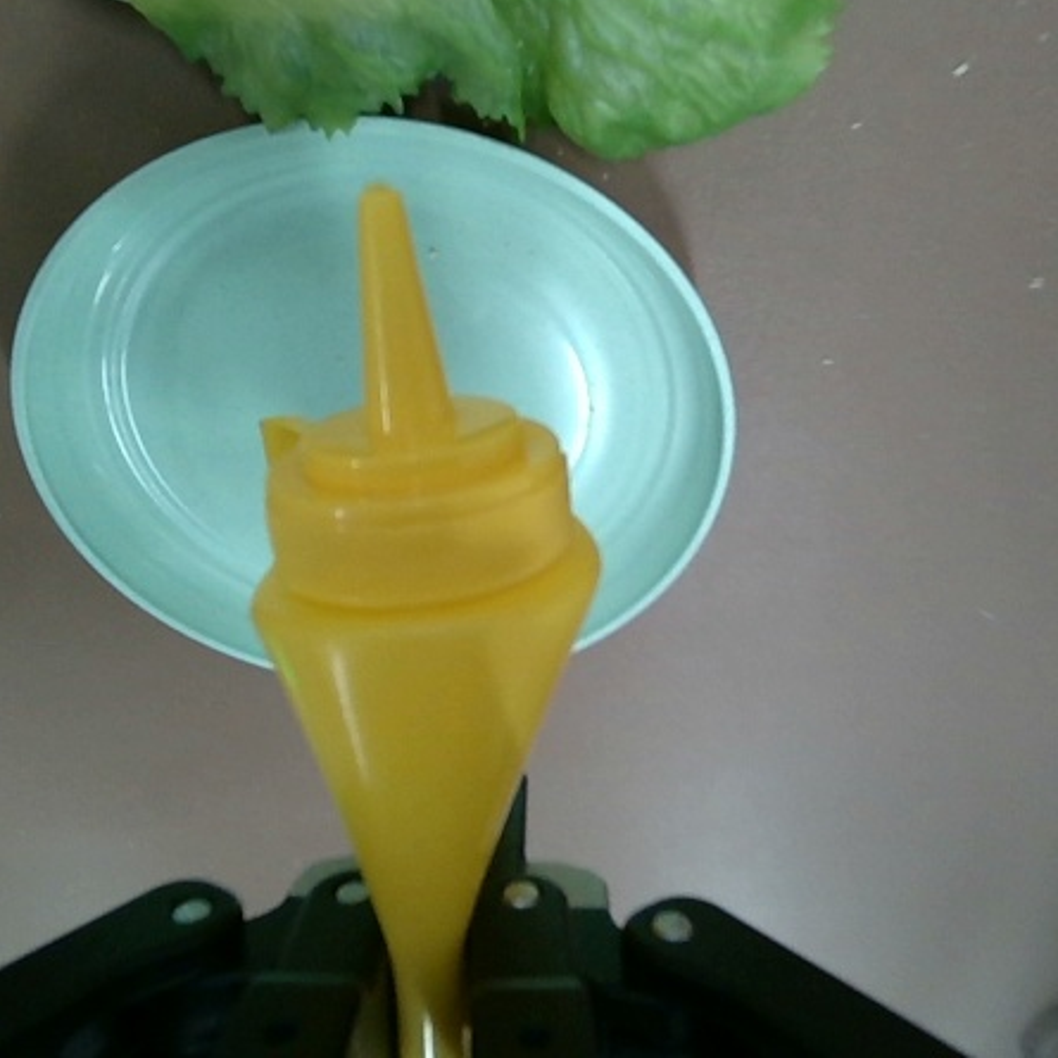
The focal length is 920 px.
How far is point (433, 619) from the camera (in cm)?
11.4
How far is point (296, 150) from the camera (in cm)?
21.2
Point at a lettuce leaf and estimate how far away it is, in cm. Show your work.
Location: (483, 13)
Opposite edges: (167, 38), (830, 38)
Apparent size = 830 − 167 = 663 px
True size ≈ 14.0 cm
Distance from the camera = focal length × true size / apparent size = 920 × 14.0 / 663 = 19.4 cm
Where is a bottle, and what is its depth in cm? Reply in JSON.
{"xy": [417, 631], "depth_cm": 11.4}
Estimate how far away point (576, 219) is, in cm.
23.1
